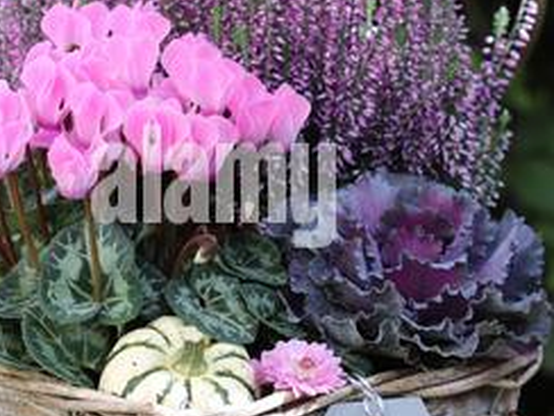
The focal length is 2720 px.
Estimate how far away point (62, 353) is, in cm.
121.7
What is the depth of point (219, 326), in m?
1.23
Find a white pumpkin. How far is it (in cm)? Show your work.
Pixel: (178, 369)
Edges: (107, 360), (253, 378)
Size in pixels = √((253 − 107)² + (378 − 360)²) = 147 px
True size ≈ 6.5 cm
Depth = focal length × true size / size in pixels = 2720 × 6.5 / 147 = 120.3 cm
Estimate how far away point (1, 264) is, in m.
1.28
